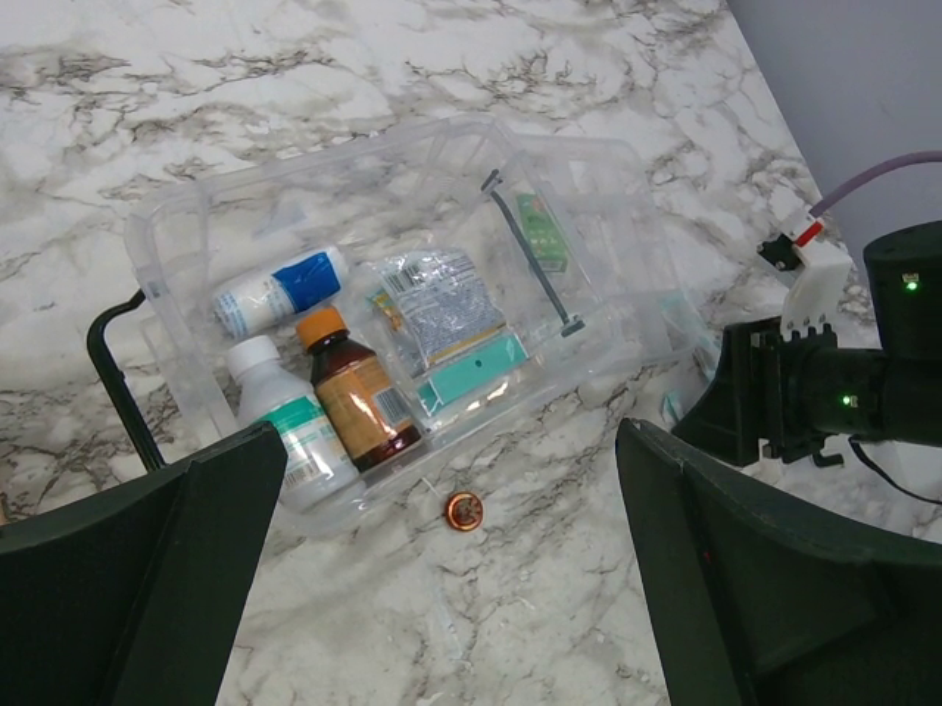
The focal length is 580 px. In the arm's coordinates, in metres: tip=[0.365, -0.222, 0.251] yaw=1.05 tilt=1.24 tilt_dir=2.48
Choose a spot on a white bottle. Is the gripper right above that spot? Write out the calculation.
White bottle: pixel (287, 419)
Where the gripper would land: (322, 501)
Gap right in the image ≈ -0.024 m
Gap up in the image ≈ 0.043 m
Image right, in the arm's axes = (cos(yaw), sin(yaw)) = (cos(1.05), sin(1.05)) = (0.498, 0.867)
Image up, in the arm's axes = (-sin(yaw), cos(yaw)) = (-0.867, 0.498)
Move = gap right * image right + gap up * image up = -0.024 * (0.498, 0.867) + 0.043 * (-0.867, 0.498) = (-0.049, 0.001) m
Target = tip + move = (0.365, -0.222) + (-0.049, 0.001) = (0.316, -0.221) m
Distance to move = sqrt((-0.049)^2 + 0.001^2) = 0.049 m
Lined up (within 0.02 m)? 0.049 >= 0.02, so no
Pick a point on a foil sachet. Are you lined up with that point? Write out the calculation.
Foil sachet: pixel (427, 302)
Where the gripper would land: (322, 501)
Gap right in the image ≈ 0.053 m
Gap up in the image ≈ 0.126 m
Image right, in the arm's axes = (cos(yaw), sin(yaw)) = (cos(1.05), sin(1.05)) = (0.498, 0.867)
Image up, in the arm's axes = (-sin(yaw), cos(yaw)) = (-0.867, 0.498)
Move = gap right * image right + gap up * image up = 0.053 * (0.498, 0.867) + 0.126 * (-0.867, 0.498) = (-0.083, 0.109) m
Target = tip + move = (0.365, -0.222) + (-0.083, 0.109) = (0.282, -0.113) m
Distance to move = sqrt((-0.083)^2 + 0.109^2) = 0.137 m
Lined up (within 0.02 m)? 0.137 >= 0.02, so no
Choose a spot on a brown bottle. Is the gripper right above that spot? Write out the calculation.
Brown bottle: pixel (356, 394)
Where the gripper would land: (322, 501)
Gap right in the image ≈ 0.014 m
Gap up in the image ≈ 0.061 m
Image right, in the arm's axes = (cos(yaw), sin(yaw)) = (cos(1.05), sin(1.05)) = (0.498, 0.867)
Image up, in the arm's axes = (-sin(yaw), cos(yaw)) = (-0.867, 0.498)
Move = gap right * image right + gap up * image up = 0.014 * (0.498, 0.867) + 0.061 * (-0.867, 0.498) = (-0.046, 0.043) m
Target = tip + move = (0.365, -0.222) + (-0.046, 0.043) = (0.319, -0.179) m
Distance to move = sqrt((-0.046)^2 + 0.043^2) = 0.063 m
Lined up (within 0.02 m)? 0.063 >= 0.02, so no
